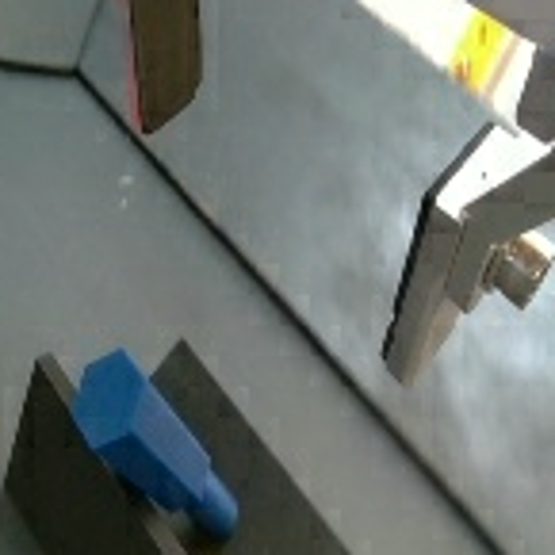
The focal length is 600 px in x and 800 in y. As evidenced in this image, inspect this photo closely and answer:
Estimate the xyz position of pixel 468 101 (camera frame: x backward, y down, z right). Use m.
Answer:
(-0.473, -0.100, 0.145)

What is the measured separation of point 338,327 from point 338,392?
36 mm

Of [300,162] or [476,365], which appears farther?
[300,162]

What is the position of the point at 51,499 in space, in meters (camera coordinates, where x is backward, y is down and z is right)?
(-0.203, 0.059, -0.080)

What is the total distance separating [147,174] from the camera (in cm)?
46.4

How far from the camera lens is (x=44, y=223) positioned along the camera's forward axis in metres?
0.35

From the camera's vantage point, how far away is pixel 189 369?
26.8 cm

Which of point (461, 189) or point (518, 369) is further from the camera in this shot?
point (518, 369)

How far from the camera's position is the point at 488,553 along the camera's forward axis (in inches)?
14.10

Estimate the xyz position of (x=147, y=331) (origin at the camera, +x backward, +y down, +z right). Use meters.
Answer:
(-0.332, 0.023, -0.073)

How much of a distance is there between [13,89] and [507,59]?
0.40 meters

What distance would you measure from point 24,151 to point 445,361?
0.975 ft

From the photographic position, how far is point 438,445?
379 mm

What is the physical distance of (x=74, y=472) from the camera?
0.638ft

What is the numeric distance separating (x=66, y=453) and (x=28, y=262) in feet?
0.48

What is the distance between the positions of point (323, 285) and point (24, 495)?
0.25 metres

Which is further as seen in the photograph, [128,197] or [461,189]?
[128,197]

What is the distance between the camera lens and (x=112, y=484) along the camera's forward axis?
0.18 metres

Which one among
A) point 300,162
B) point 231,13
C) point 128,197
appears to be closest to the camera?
point 128,197

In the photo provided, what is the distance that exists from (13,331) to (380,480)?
213 mm

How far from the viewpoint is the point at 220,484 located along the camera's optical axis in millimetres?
230

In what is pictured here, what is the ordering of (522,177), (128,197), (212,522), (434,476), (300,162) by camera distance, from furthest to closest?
1. (300,162)
2. (128,197)
3. (434,476)
4. (212,522)
5. (522,177)

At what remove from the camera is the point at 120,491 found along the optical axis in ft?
0.60
